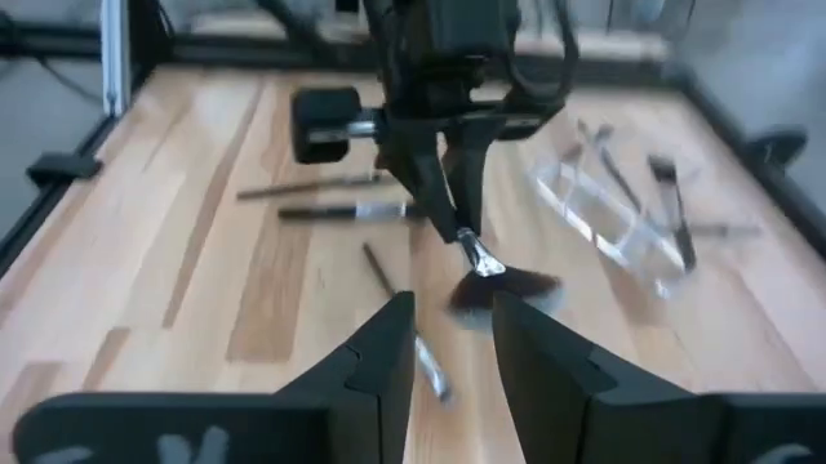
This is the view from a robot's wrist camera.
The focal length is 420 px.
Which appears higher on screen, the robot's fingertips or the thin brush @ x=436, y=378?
The robot's fingertips.
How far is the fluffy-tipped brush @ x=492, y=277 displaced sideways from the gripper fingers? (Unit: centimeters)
2.9 centimeters to the right.
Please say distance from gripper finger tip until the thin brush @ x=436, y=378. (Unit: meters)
0.207 meters.
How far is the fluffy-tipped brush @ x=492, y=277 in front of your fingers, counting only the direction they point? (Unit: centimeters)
9.4 centimeters.
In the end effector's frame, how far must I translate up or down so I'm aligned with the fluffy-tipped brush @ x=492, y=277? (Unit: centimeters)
3.9 centimeters down.
